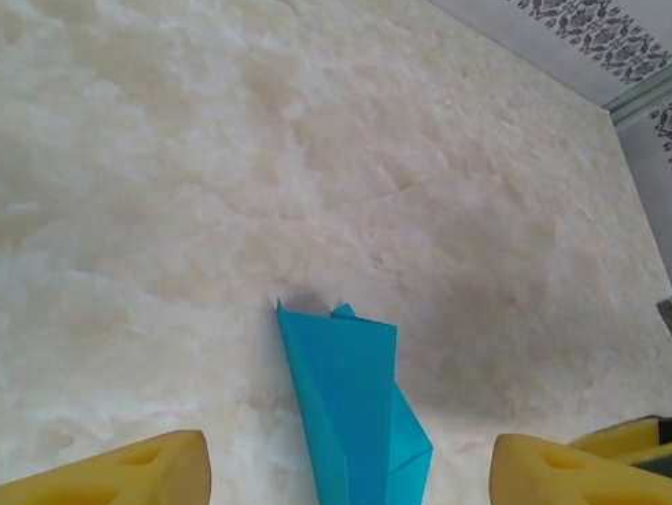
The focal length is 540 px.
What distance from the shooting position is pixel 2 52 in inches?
10.87

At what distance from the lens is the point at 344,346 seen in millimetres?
282

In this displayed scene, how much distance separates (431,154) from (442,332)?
0.167 metres

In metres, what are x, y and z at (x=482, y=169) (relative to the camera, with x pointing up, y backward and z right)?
(0.080, -0.523, 0.142)

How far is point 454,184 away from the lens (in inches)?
19.04

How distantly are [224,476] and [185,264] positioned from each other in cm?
11.1

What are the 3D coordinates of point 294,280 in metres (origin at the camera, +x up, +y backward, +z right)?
(-0.017, -0.332, -0.025)

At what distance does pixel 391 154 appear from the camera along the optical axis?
443 millimetres

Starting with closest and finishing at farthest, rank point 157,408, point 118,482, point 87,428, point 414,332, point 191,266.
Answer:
point 118,482, point 87,428, point 157,408, point 191,266, point 414,332

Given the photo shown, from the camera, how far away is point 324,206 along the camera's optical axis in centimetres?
37.3

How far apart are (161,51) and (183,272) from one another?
14.7 centimetres

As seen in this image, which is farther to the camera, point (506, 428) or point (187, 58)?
point (506, 428)

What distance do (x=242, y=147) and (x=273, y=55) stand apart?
0.314ft

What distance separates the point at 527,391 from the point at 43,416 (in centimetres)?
34.9

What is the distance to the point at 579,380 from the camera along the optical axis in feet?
1.594

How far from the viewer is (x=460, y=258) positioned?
44.5 centimetres

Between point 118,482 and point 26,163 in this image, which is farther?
point 26,163

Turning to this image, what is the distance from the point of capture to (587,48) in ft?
2.428

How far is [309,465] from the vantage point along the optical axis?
0.290 metres

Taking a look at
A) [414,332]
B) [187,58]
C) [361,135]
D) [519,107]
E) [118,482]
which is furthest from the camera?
[519,107]

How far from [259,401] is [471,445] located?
16.7 centimetres

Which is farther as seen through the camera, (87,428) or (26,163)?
(26,163)

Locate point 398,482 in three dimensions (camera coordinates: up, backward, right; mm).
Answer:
(-126, -292, 34)
